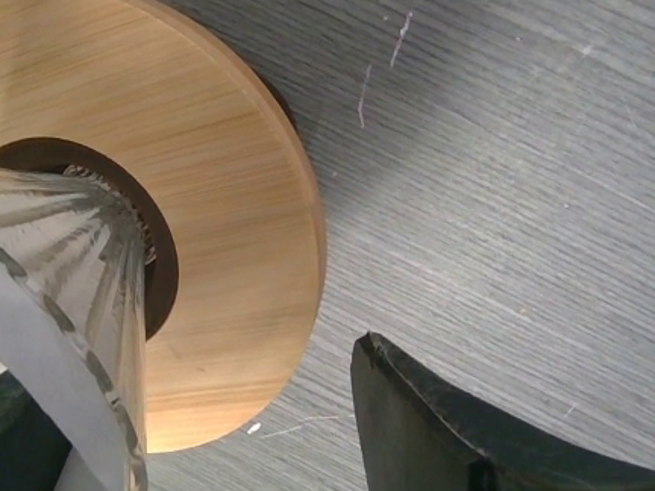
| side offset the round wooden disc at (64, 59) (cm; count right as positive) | -3.2 |
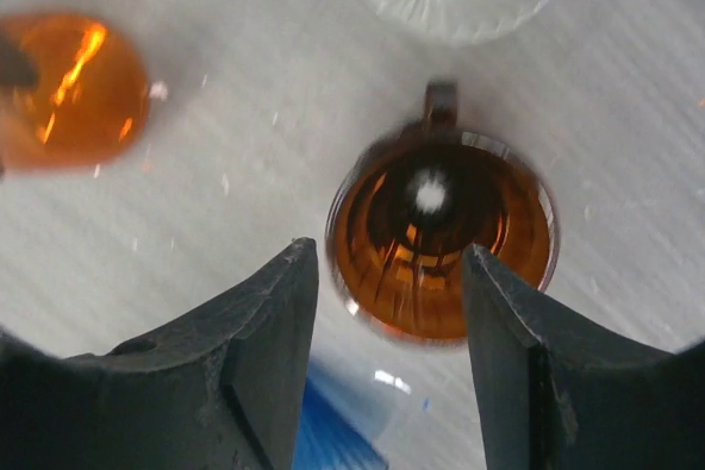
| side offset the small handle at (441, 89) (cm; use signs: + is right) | +2.2 |
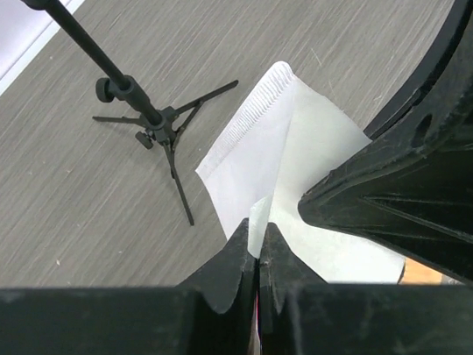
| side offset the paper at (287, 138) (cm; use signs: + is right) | +1.1 |
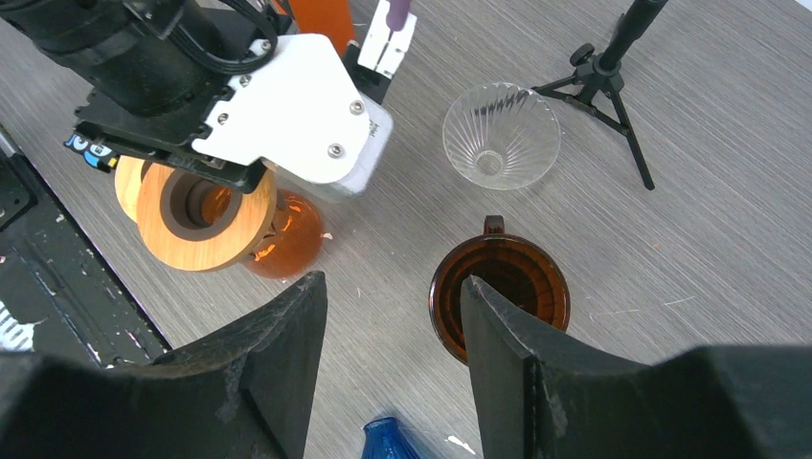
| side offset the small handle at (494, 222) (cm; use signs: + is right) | +8.0 |
